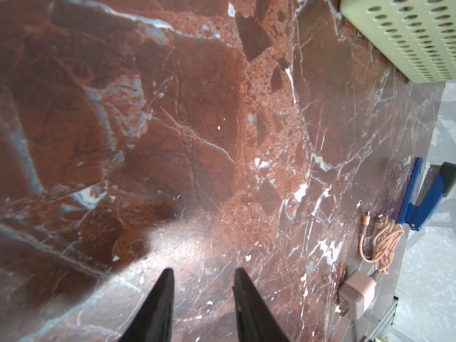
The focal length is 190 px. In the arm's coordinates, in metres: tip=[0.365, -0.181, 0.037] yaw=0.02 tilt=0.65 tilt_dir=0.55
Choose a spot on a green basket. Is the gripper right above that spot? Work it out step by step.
Green basket: at (425, 34)
Where the gripper would land: (177, 253)
Gap right in the image ~ 0.240 m
Gap up in the image ~ 0.155 m
Image right, in the arm's axes = (cos(yaw), sin(yaw)) = (cos(0.02), sin(0.02)) = (1.000, 0.020)
Image up, in the arm's axes = (-sin(yaw), cos(yaw)) = (-0.020, 1.000)
Move = gap right * image right + gap up * image up = 0.240 * (1.000, 0.020) + 0.155 * (-0.020, 1.000) = (0.237, 0.160) m
Goal = tip + move = (0.365, -0.181) + (0.237, 0.160) = (0.602, -0.021) m
Length of the move = sqrt(0.237**2 + 0.160**2) = 0.286 m
Lined up (within 0.02 m)? 0.286 >= 0.02, so no
